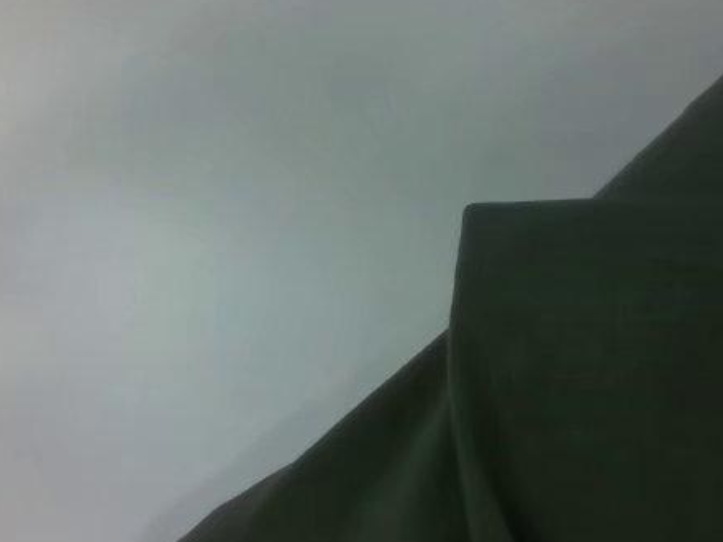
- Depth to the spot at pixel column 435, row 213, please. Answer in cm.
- It's about 31.8 cm away.
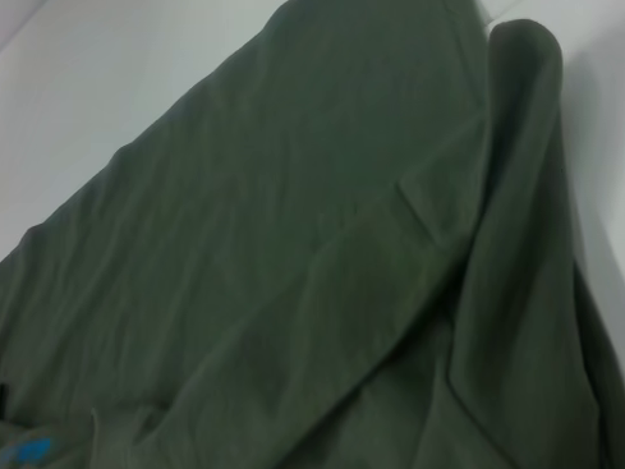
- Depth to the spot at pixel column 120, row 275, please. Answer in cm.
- It's about 48.3 cm away.
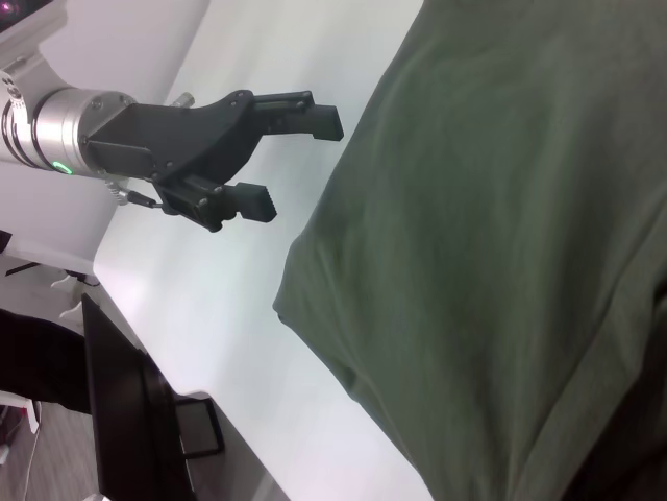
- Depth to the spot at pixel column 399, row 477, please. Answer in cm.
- It's about 32.4 cm away.
